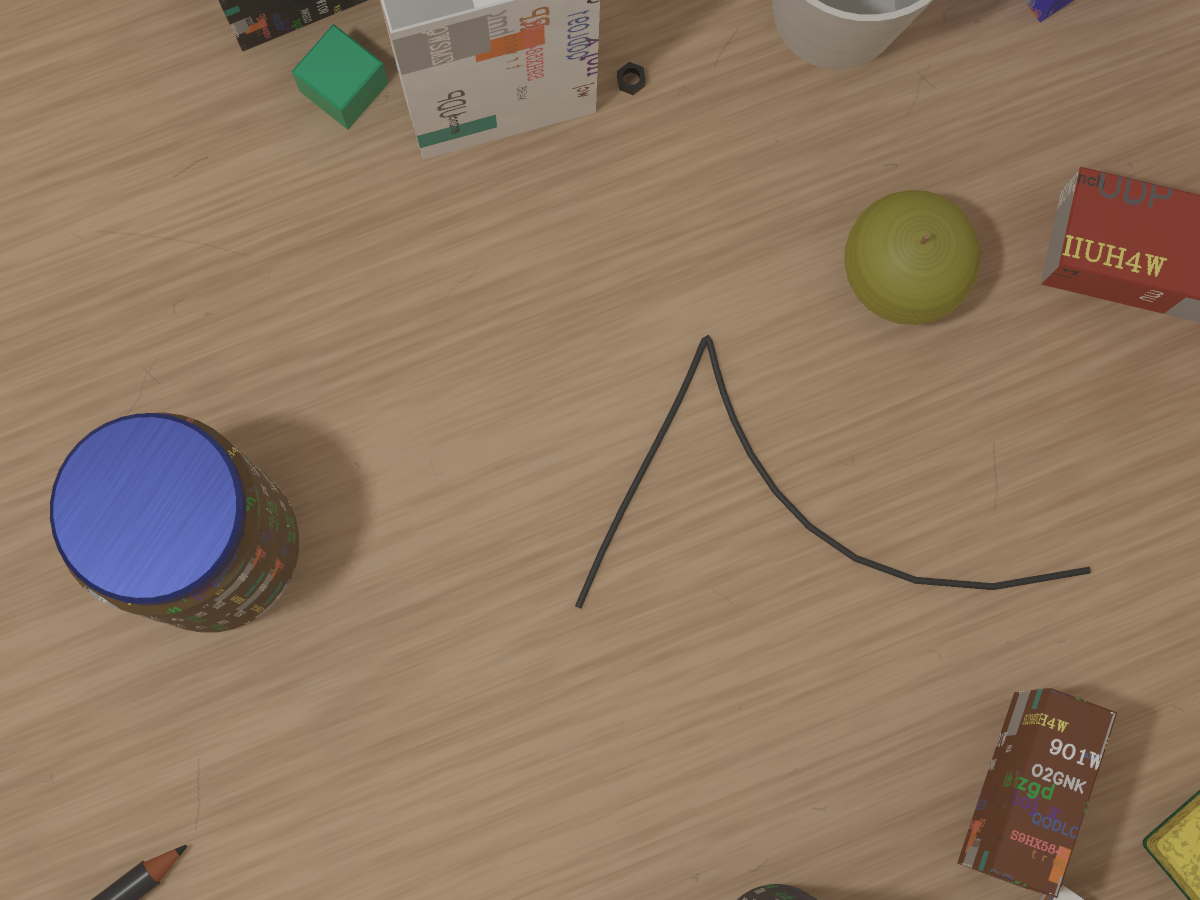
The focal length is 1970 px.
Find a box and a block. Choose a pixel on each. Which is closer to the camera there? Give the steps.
Box: at (1037, 789), depth ≈ 83.2 cm
Block: at (340, 76), depth ≈ 91.7 cm
Comparison: 83.2 < 91.7
Closer: box
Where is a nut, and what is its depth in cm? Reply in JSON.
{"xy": [631, 69], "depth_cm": 94.6}
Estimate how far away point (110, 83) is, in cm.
94.6
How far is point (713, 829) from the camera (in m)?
0.898
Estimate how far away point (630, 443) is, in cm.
92.4
